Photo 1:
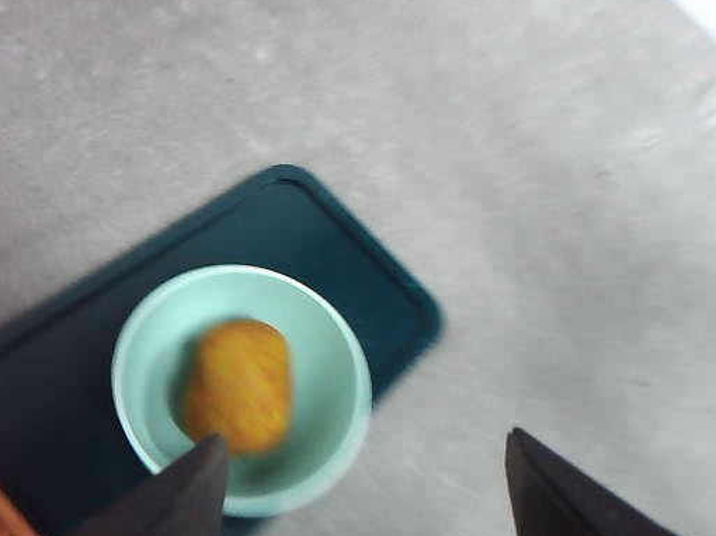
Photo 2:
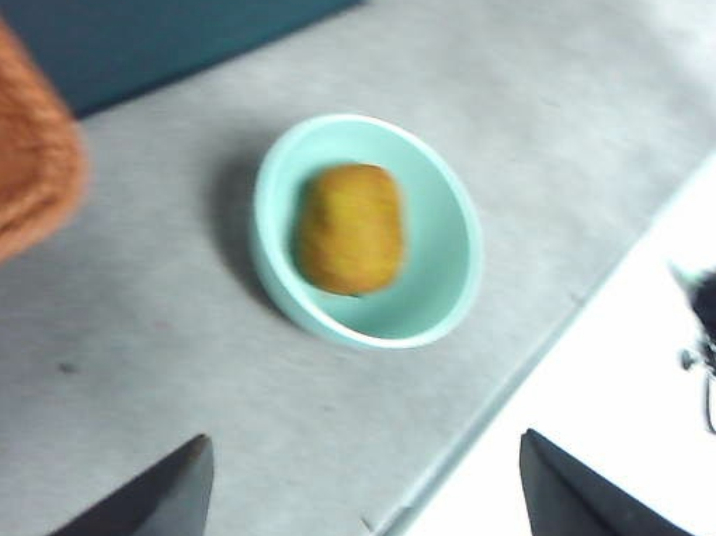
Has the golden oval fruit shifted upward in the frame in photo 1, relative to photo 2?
No

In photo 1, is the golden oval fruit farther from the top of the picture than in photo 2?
Yes

